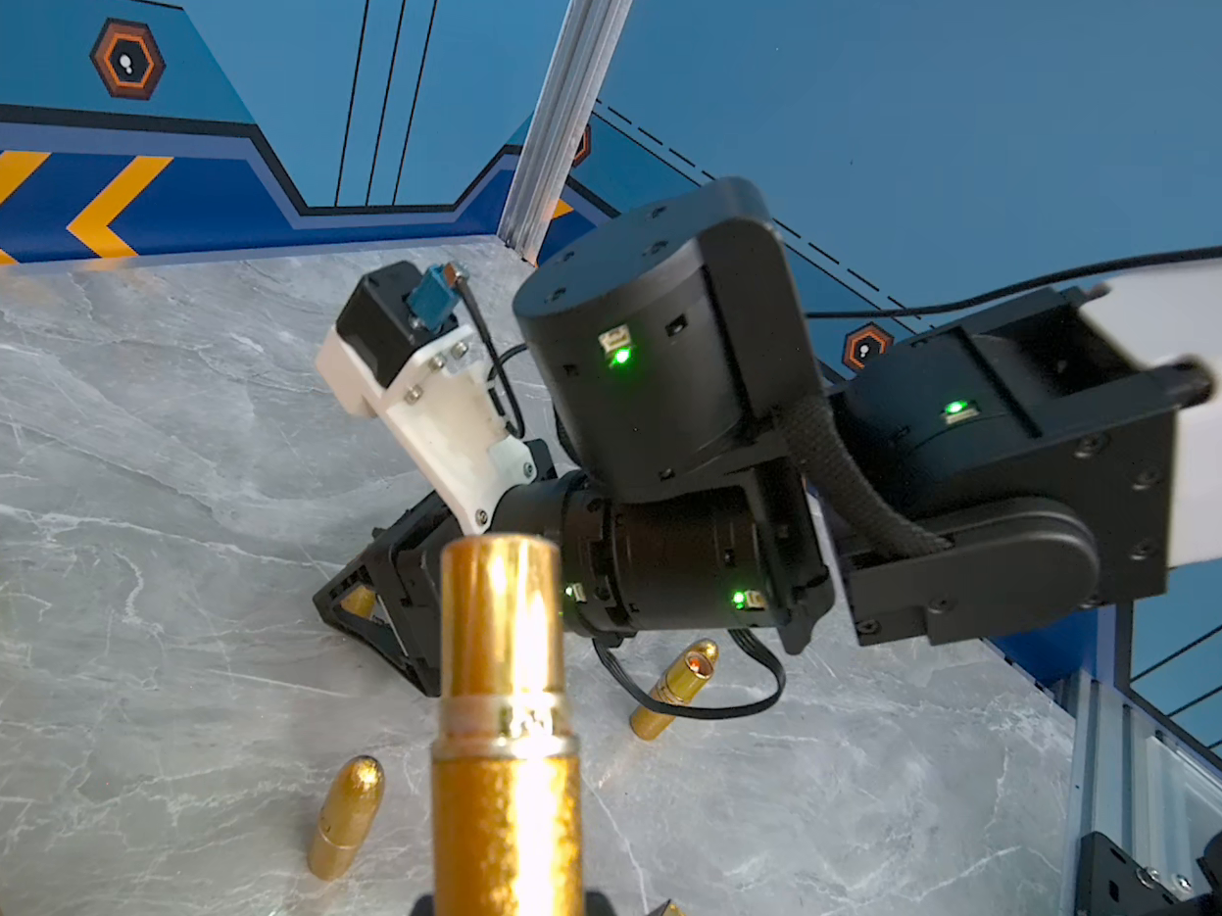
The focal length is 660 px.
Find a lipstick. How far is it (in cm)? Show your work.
Location: (506, 822)
Opposite edges: (431, 816), (580, 811)
Size in pixels = sqrt((580 - 431)^2 + (816 - 811)^2) = 149 px
Physical size: about 1.7 cm
Depth = focal length * physical size / size in pixels = 660 * 1.7 / 149 = 7.5 cm
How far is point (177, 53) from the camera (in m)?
0.46
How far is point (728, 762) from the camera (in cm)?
37.7
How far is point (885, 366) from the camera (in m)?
0.20
